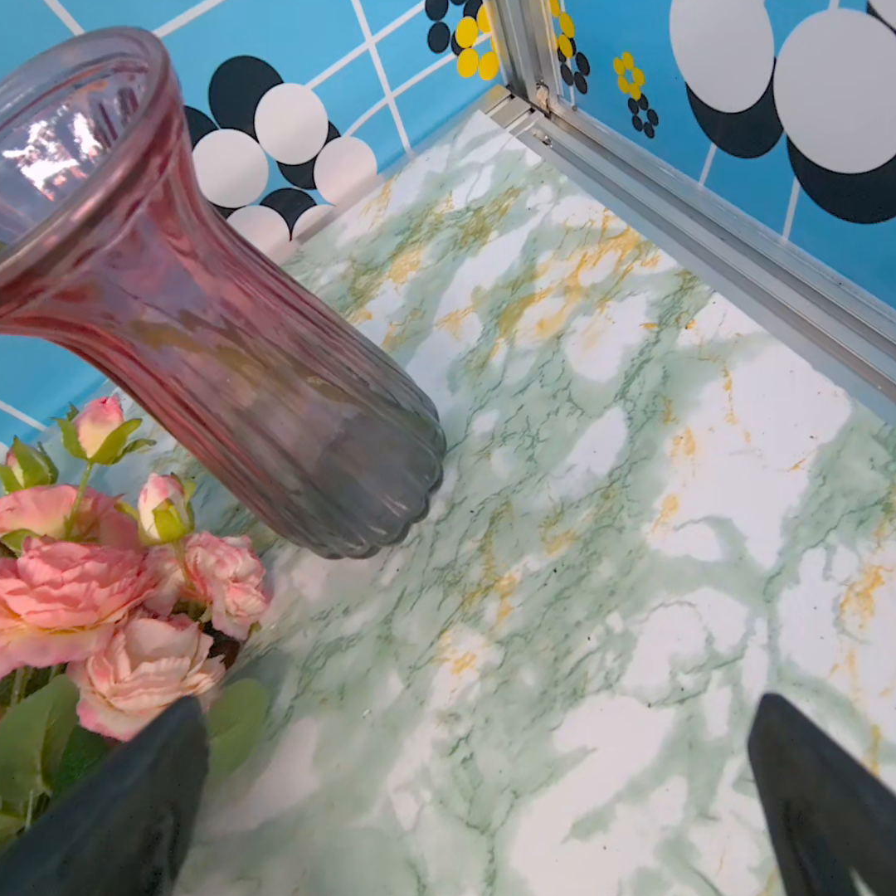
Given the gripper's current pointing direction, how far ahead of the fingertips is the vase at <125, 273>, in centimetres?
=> 8.4 centimetres
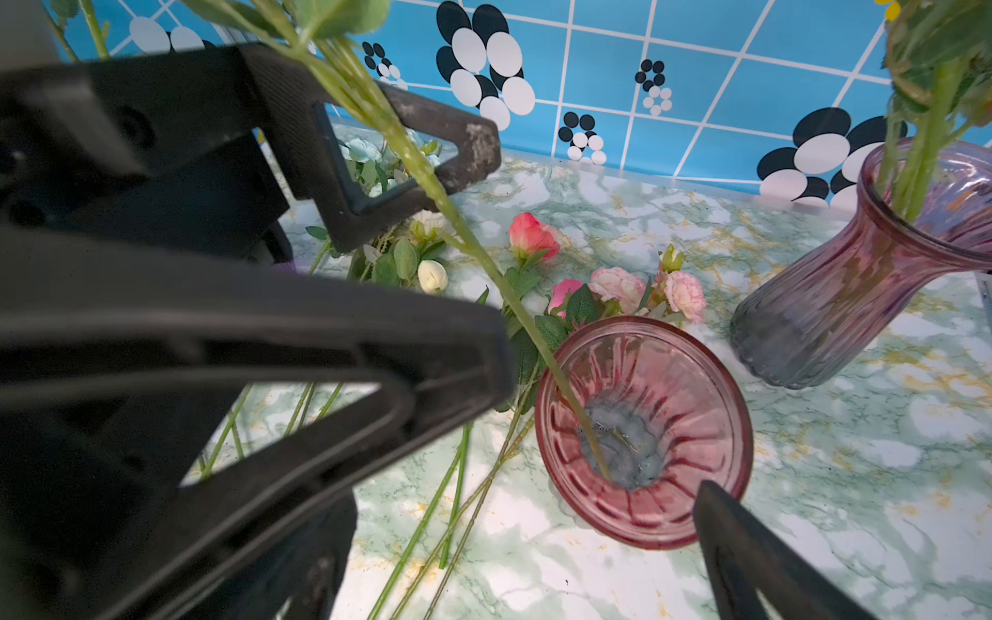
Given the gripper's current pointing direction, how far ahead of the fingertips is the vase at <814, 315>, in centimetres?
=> 20.0 centimetres
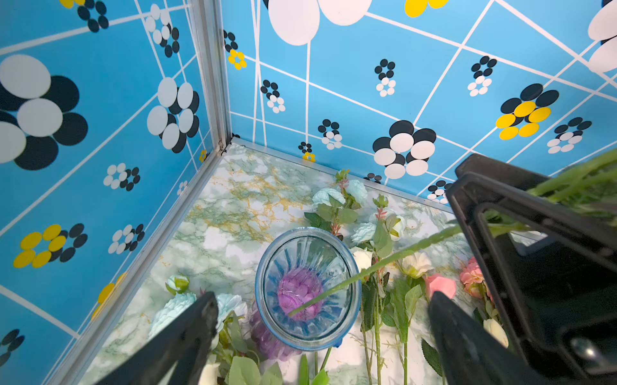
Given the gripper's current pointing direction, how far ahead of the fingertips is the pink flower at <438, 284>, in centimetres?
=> 23.3 centimetres
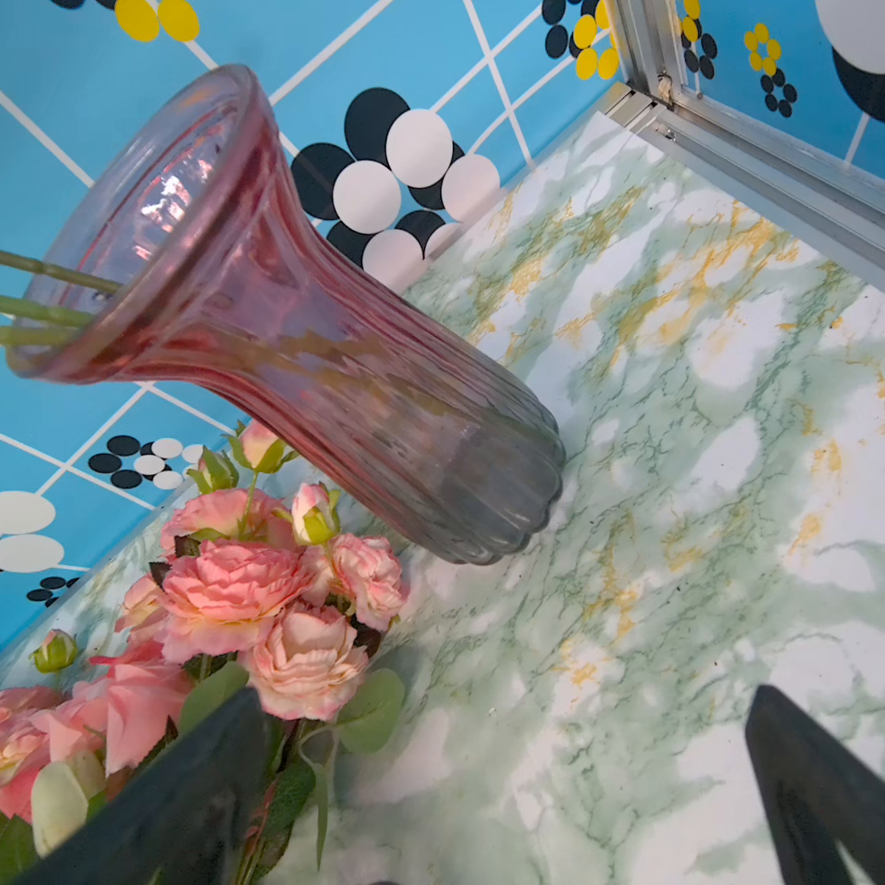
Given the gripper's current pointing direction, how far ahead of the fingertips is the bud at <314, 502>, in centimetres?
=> 16.3 centimetres
